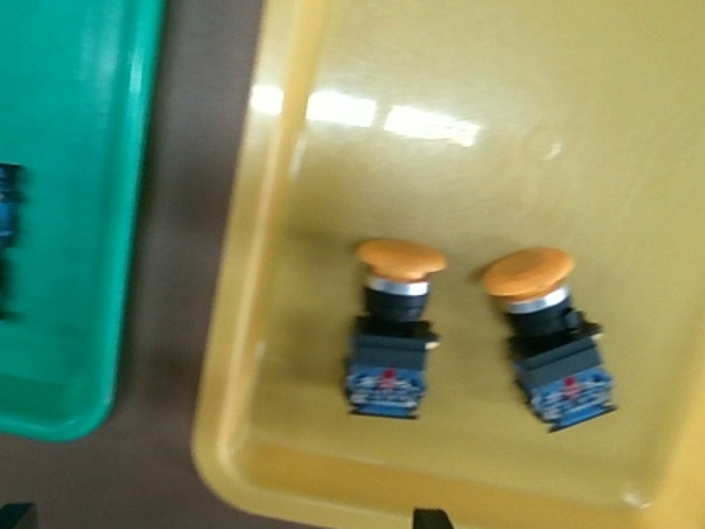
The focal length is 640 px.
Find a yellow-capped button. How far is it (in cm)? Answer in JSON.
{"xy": [526, 274], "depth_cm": 28.3}
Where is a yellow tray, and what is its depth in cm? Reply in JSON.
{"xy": [496, 74], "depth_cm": 28.3}
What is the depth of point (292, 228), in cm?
30.3
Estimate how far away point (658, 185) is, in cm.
29.1
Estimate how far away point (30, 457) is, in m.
0.34
